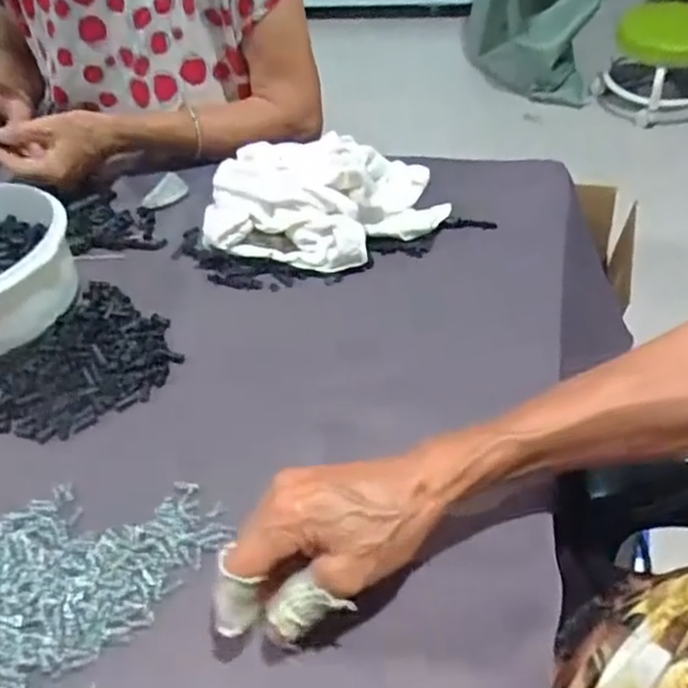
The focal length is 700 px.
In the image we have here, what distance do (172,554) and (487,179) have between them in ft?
1.427

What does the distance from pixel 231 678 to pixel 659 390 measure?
0.878 ft

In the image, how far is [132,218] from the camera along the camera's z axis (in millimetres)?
683

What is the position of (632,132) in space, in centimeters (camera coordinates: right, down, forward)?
(68.3, -49.9, 160.4)

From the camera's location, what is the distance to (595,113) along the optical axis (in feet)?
5.546

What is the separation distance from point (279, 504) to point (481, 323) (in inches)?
11.08

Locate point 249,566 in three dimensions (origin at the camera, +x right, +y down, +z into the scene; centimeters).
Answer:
(-4.5, 10.5, 34.3)

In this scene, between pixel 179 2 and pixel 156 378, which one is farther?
pixel 179 2

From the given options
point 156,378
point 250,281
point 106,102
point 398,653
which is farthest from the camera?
point 106,102

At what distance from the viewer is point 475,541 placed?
1.357 ft

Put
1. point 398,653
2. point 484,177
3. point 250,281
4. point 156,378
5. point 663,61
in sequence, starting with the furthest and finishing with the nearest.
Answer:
1. point 663,61
2. point 484,177
3. point 250,281
4. point 156,378
5. point 398,653

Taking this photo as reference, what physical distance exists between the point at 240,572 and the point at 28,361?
0.291 m

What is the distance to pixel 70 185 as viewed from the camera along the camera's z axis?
0.704 meters

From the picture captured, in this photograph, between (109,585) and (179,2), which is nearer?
(109,585)

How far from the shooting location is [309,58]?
714 millimetres

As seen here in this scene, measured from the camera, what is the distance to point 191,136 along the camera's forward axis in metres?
0.716

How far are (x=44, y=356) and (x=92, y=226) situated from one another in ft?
0.594

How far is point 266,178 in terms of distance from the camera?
59.9 cm

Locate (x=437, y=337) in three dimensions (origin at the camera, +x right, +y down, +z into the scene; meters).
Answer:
(0.075, -0.006, 0.562)

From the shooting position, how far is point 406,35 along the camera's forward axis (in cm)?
192.0

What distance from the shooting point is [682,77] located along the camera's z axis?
63.26 inches

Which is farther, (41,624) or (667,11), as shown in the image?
(667,11)

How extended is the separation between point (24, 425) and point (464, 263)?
368mm
